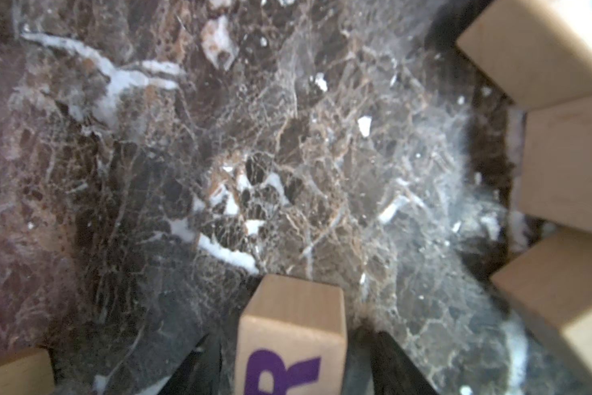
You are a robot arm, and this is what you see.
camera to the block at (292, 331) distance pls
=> 72 mm
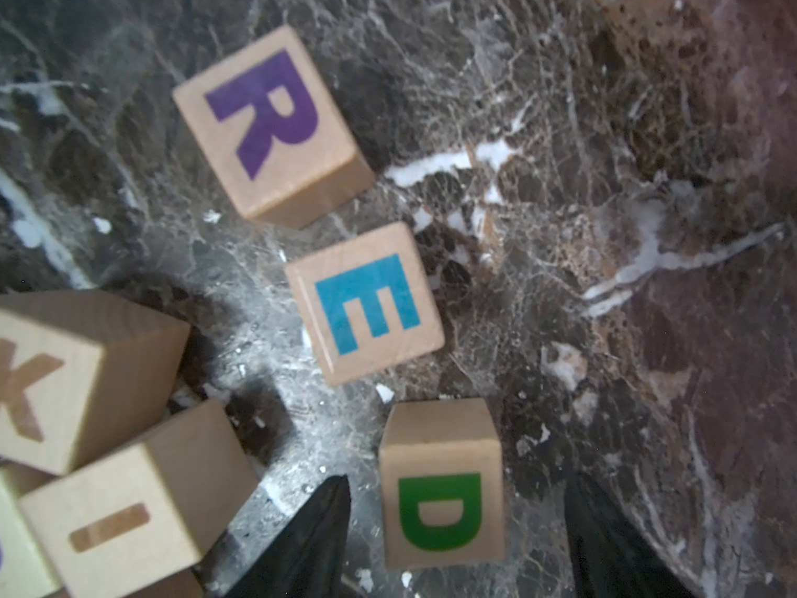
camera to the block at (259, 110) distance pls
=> 75 mm
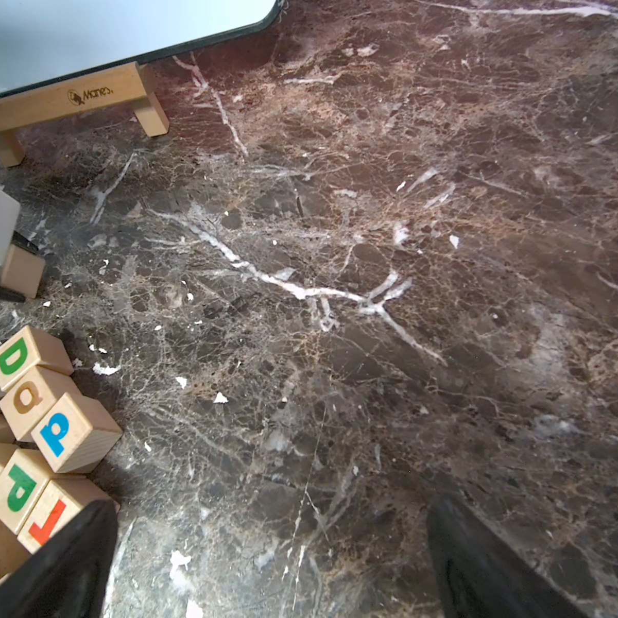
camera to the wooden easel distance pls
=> 252 mm
